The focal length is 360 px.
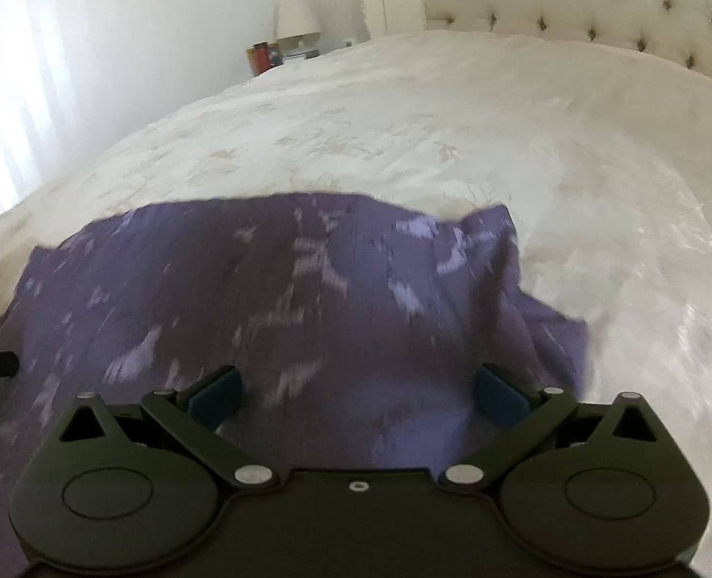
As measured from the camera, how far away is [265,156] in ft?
1.208

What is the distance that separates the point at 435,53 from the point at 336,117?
0.449 metres

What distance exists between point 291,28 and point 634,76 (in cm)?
135.2

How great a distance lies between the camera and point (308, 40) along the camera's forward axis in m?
1.352

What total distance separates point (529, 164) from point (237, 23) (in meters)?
1.621

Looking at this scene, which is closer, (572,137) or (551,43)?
(572,137)

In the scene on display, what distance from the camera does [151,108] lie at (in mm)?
1164

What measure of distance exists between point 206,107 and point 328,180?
556 millimetres

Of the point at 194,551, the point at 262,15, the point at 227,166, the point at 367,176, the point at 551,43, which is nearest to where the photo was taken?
the point at 194,551

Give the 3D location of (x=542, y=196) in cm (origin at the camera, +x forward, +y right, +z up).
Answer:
(24.4, 14.3, 7.2)

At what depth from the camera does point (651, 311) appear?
148 millimetres

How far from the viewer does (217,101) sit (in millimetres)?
687

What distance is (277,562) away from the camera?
0.041 metres

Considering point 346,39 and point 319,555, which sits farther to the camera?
point 346,39

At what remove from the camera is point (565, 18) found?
673 millimetres

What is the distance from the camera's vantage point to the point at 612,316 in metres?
0.153

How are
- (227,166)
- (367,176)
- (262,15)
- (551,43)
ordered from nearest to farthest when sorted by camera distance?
1. (367,176)
2. (227,166)
3. (551,43)
4. (262,15)

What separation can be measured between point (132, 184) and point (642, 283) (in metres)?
0.543

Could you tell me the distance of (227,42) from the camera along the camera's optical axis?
4.154 ft

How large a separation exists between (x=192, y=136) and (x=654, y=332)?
0.613 metres

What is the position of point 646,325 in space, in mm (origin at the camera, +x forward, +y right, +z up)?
(143, 153, -18)

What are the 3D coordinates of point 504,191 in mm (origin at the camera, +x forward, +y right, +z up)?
(255, 115, 76)

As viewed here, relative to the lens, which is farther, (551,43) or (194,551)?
(551,43)
